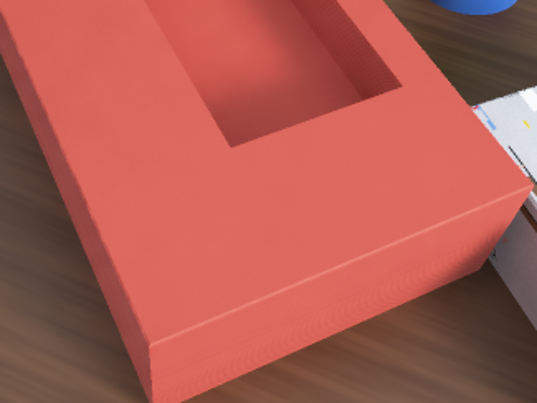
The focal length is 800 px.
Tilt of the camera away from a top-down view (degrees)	33
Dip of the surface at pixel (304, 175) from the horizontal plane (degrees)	0
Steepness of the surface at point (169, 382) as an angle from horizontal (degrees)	90
